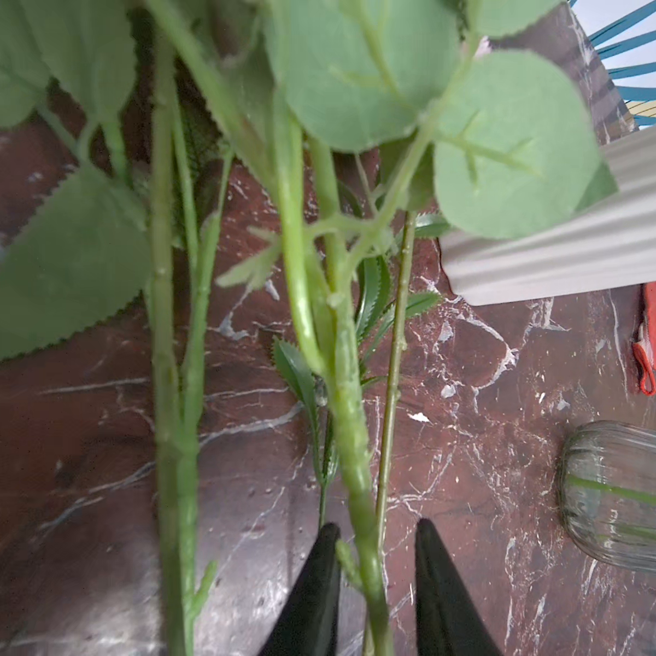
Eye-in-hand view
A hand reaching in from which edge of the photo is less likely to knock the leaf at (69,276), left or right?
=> right
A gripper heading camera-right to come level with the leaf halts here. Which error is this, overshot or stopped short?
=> overshot
